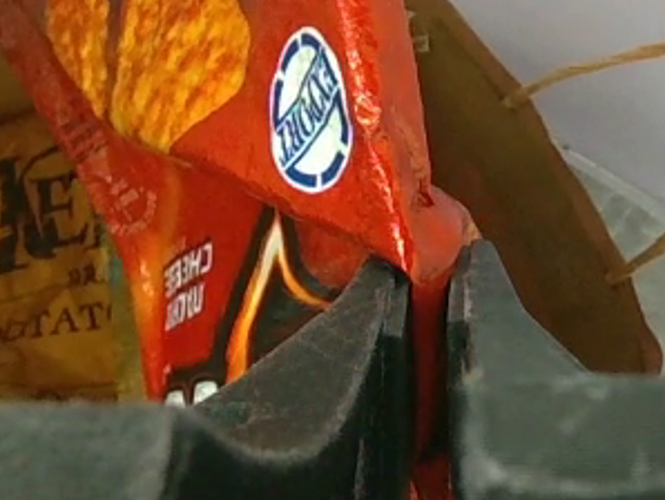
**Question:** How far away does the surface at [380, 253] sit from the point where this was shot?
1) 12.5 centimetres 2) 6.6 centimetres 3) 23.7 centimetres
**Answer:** 1

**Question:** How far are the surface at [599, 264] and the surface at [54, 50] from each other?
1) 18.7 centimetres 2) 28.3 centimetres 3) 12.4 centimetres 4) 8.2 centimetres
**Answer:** 1

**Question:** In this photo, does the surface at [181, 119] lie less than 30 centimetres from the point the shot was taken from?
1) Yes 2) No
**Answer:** 1

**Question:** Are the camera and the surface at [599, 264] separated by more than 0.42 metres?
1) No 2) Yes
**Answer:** 1

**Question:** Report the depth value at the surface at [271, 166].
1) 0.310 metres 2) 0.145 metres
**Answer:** 2

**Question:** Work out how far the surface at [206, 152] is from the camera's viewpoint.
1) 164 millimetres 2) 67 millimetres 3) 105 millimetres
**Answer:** 1

